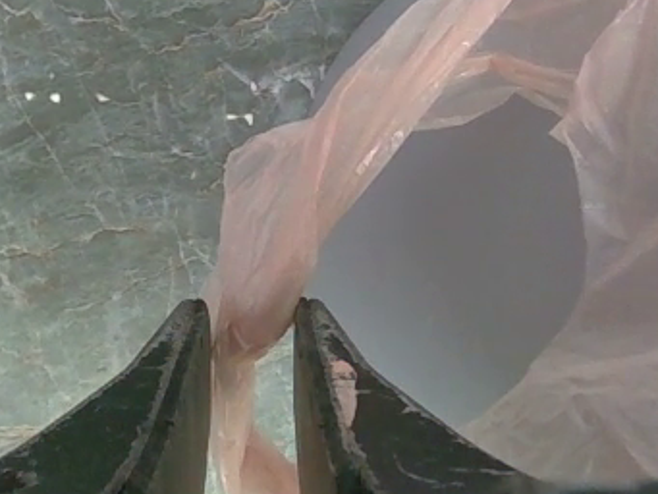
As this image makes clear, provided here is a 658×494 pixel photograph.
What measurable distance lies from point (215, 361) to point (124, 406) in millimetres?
55

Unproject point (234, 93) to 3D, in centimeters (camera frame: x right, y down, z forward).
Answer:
(-3.0, -4.9, 26.0)

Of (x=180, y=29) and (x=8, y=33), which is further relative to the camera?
(x=180, y=29)

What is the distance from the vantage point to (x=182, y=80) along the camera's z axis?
25.2cm

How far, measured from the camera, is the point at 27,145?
23.3 cm

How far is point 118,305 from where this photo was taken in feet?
0.822

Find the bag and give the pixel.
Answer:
(278,234)

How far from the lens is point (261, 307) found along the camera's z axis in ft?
0.493

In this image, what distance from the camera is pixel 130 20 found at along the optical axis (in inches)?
9.54

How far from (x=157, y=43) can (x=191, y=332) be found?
146 mm

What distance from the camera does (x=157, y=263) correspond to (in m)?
0.255

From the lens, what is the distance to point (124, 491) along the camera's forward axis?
71mm

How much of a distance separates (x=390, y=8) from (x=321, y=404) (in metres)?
0.203

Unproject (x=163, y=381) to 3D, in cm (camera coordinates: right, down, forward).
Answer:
(-2.1, 1.7, 10.4)

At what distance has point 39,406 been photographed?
242 mm

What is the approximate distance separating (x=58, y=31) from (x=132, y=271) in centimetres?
7.4

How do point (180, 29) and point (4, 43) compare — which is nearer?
point (4, 43)
